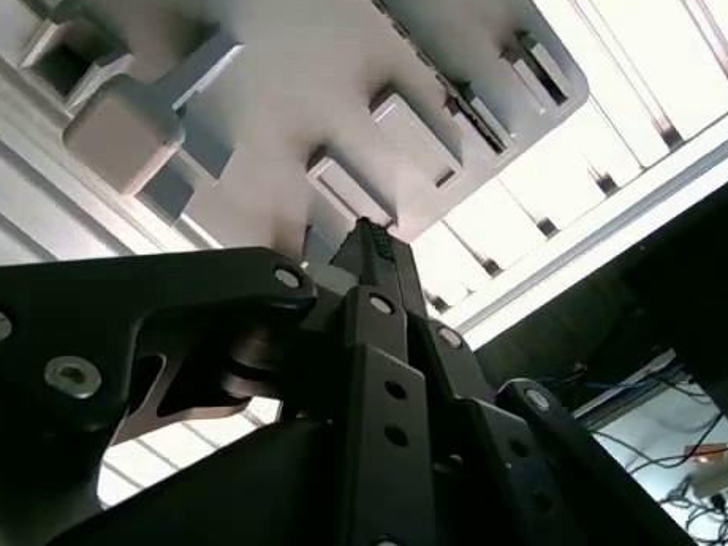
Q1. Calculate the distance from pixel <179, 75> to pixel <290, 505>. I need it in cm. Roughly is fine.
A1. 20

Q2. quick q: pixel <290, 505> under 4.3 cm from the cam?
A2. Nope.

Q3. From pixel <91, 469>, how far is pixel <447, 141>, in cm? Roughly is fine.
A3. 29

Q4. Please tell me whether pixel <242, 304> or pixel <179, 75> is farther from the camera.
A4. pixel <179, 75>

Q5. Is pixel <648, 18> nearer to the camera than pixel <91, 469>, or the other way round?
A5. pixel <91, 469>

Q6. Is pixel <263, 65> out past 60 cm from the camera?
A6. Nope.

